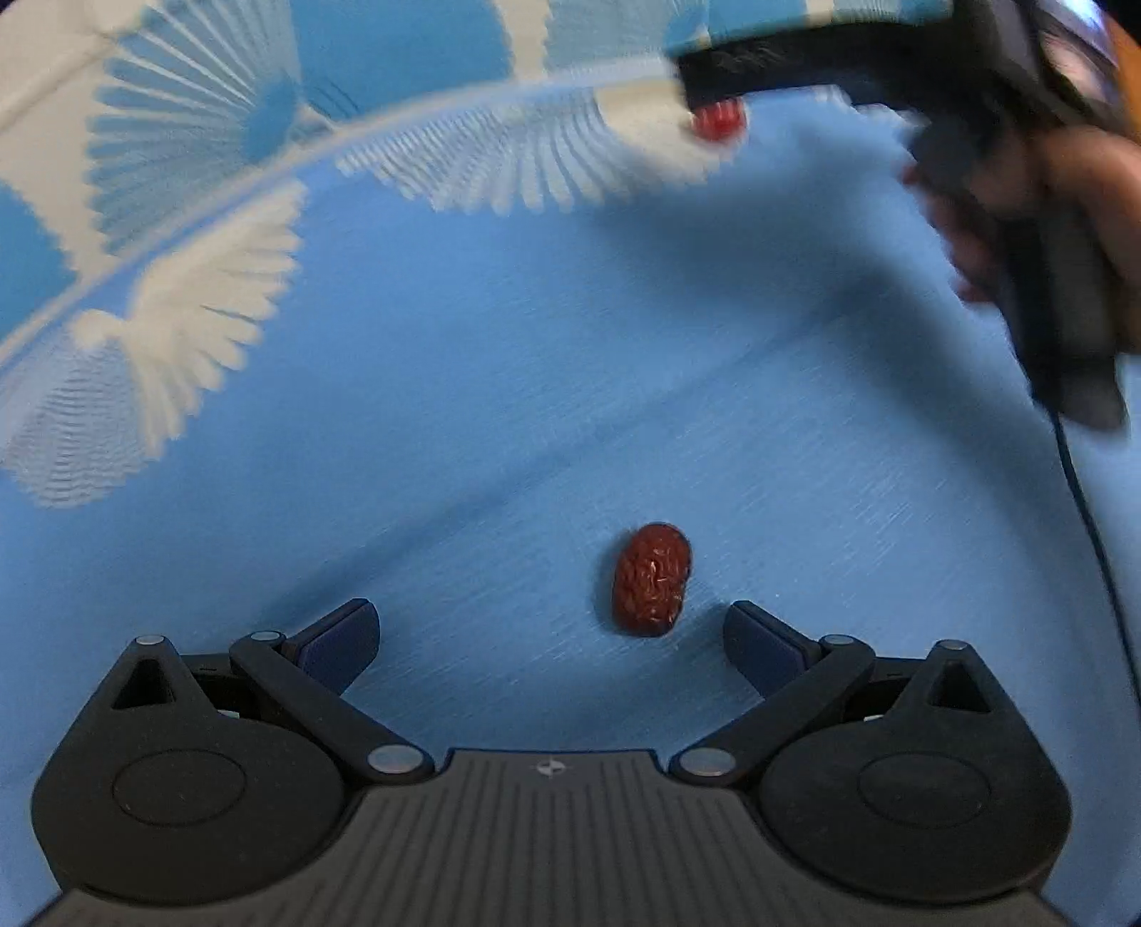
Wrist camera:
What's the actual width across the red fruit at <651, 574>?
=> About 1.9 cm
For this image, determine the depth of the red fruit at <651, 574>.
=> About 13.4 cm
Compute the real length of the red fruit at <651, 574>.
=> About 3.0 cm
